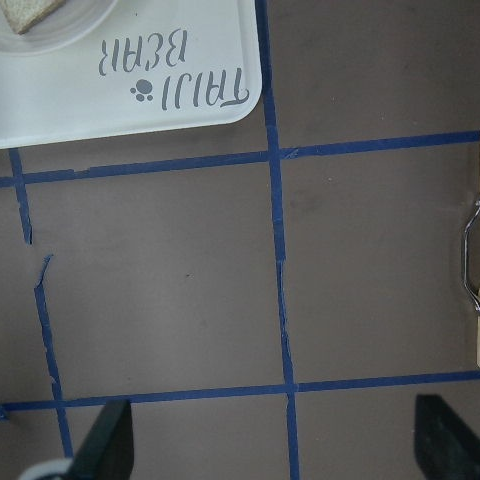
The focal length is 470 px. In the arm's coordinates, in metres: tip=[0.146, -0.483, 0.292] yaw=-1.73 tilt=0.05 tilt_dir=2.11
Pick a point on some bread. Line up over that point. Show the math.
Bread: pixel (24, 14)
Where the gripper would land: (260, 255)
Error right in the image ≈ -0.205 m
Error up in the image ≈ 0.226 m
Image right, in the arm's axes = (cos(yaw), sin(yaw)) = (cos(-1.73), sin(-1.73)) = (-0.159, -0.987)
Image up, in the arm's axes = (-sin(yaw), cos(yaw)) = (0.987, -0.159)
Move = error right × image right + error up × image up = -0.205 × (-0.159, -0.987) + 0.226 × (0.987, -0.159) = (0.256, 0.166) m
Goal = tip + move = (0.146, -0.483) + (0.256, 0.166) = (0.402, -0.317) m
Length of the move = √(0.256² + 0.166²) = 0.305 m
Lined up to begin with (within 0.02 m)? 0.305 ≥ 0.02, so no
